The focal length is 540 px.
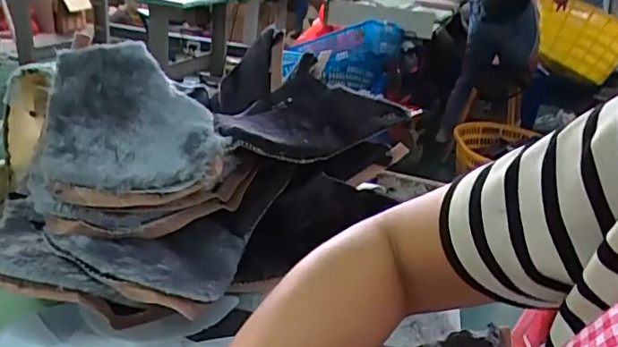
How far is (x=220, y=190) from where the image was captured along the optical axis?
54.1 cm

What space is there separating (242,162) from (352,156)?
0.468 feet

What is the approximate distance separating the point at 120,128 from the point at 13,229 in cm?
13.4

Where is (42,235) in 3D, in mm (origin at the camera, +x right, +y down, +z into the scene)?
(-234, 55, 477)

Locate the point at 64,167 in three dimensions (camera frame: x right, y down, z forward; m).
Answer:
(-0.202, -0.005, 0.448)

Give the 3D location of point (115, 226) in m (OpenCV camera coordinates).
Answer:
(-0.165, 0.046, 0.464)

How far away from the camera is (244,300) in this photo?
0.537 meters

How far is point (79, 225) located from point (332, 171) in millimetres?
285

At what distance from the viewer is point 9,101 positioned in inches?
22.51

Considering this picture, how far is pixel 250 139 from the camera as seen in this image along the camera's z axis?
1.748 ft

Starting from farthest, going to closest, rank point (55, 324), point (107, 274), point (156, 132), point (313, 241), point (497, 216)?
point (313, 241), point (156, 132), point (55, 324), point (107, 274), point (497, 216)

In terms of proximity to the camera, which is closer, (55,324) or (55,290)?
(55,290)

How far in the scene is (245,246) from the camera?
1.775 ft

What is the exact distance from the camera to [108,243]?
0.453m

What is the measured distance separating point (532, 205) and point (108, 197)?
1.074 feet

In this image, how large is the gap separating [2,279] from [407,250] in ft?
1.030

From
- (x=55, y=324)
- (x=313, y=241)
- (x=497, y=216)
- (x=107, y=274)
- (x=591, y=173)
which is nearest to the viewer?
(x=591, y=173)

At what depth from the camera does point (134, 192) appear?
1.492ft

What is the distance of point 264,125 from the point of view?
58.8cm

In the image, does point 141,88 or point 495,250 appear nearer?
point 495,250

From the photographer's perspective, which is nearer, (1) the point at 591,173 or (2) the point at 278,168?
(1) the point at 591,173

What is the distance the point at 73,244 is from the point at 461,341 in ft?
1.040

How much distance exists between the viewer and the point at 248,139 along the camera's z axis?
0.530m
